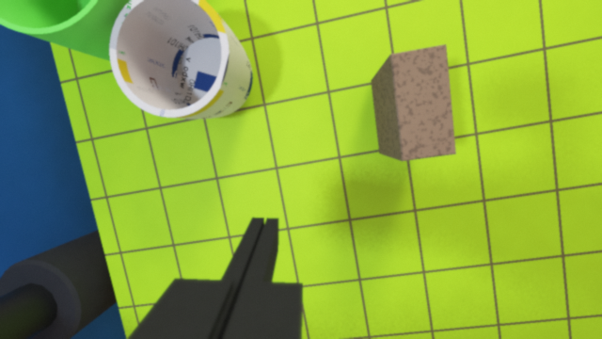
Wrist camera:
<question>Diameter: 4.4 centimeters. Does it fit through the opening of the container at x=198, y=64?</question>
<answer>Yes</answer>
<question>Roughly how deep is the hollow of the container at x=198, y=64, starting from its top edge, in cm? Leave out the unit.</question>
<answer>6.4</answer>
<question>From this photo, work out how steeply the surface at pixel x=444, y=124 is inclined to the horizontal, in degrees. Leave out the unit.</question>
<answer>0</answer>
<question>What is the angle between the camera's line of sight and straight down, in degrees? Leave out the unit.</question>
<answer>9</answer>
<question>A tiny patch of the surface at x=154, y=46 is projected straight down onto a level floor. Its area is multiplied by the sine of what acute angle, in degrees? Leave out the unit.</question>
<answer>3</answer>
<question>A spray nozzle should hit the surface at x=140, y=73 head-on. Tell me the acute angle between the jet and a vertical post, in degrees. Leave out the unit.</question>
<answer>88</answer>
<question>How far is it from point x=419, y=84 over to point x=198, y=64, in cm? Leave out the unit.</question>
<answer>17.7</answer>
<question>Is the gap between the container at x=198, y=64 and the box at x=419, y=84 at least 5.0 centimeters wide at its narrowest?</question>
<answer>Yes</answer>
